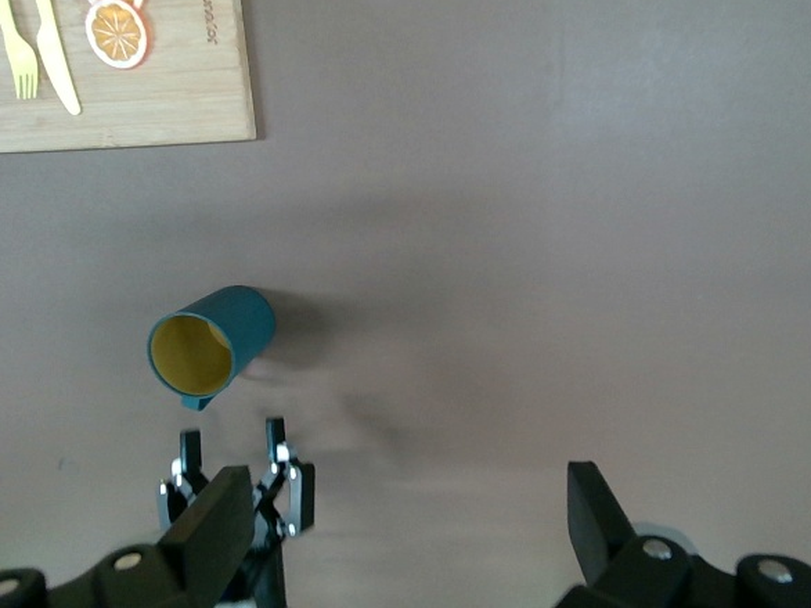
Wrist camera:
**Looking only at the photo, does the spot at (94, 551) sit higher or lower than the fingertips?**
lower

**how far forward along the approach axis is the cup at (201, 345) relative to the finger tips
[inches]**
14.1

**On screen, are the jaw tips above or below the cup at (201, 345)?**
below

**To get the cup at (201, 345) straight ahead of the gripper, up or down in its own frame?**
down

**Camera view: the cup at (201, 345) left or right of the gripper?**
left

